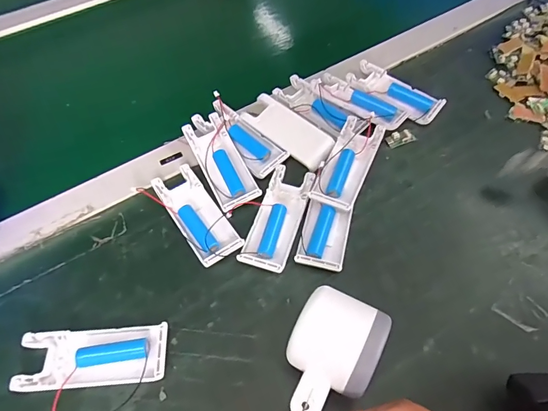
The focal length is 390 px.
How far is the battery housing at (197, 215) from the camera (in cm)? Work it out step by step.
Opposite edges: (158, 177), (214, 264)
Actual span: about 9.2 cm
Span in the image = sqrt((214 - 158)^2 + (264 - 177)^2) = 103 px
Depth = focal length * actual span / span in the image = 390 * 9.2 / 103 = 34.8 cm
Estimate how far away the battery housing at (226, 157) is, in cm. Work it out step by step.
Opposite edges: (194, 115), (244, 203)
Actual span: about 9.7 cm
Span in the image = sqrt((244 - 194)^2 + (203 - 115)^2) = 101 px
Depth = focal length * actual span / span in the image = 390 * 9.7 / 101 = 37.5 cm
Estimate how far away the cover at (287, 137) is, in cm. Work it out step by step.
Opposite edges: (257, 100), (328, 155)
Actual span: about 9.1 cm
Span in the image = sqrt((328 - 257)^2 + (155 - 100)^2) = 90 px
Depth = focal length * actual span / span in the image = 390 * 9.1 / 90 = 39.4 cm
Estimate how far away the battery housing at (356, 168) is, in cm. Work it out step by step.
Opposite edges: (356, 117), (320, 202)
Actual span: about 8.8 cm
Span in the image = sqrt((356 - 320)^2 + (202 - 117)^2) = 92 px
Depth = focal length * actual span / span in the image = 390 * 8.8 / 92 = 37.3 cm
